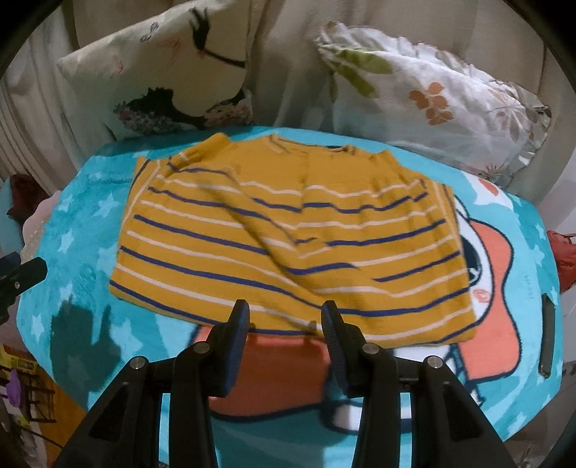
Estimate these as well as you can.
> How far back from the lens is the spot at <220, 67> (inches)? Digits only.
8.8
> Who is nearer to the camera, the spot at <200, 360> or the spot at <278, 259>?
spot at <200, 360>
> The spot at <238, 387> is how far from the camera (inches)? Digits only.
6.6
